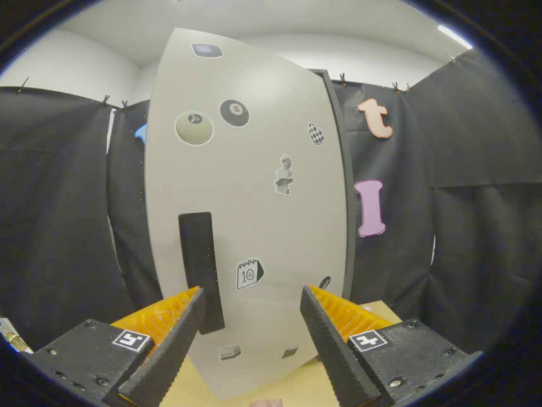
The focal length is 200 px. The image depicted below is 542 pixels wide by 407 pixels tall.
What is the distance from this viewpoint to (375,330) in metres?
0.070

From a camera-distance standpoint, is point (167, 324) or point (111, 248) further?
point (111, 248)

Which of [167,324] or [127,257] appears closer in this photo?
[167,324]

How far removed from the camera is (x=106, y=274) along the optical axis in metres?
0.703

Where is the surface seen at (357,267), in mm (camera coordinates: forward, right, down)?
(928, 455, 370)

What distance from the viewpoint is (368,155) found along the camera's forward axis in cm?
88.6

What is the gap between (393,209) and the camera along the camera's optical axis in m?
0.886

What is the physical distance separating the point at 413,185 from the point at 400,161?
0.520 feet

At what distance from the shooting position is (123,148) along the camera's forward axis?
2.736 feet

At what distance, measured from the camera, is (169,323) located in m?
0.084

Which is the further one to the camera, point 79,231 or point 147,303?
point 147,303

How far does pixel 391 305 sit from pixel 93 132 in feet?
6.647

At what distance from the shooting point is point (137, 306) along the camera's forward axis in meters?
0.831

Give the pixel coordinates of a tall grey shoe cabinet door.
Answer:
(249, 188)

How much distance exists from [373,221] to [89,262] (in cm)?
139.5

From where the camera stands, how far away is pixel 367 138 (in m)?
0.880

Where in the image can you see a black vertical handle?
[200, 267]

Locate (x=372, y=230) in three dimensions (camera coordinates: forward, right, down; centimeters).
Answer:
(90.7, 50.8, 14.7)

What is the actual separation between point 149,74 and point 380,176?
1892mm
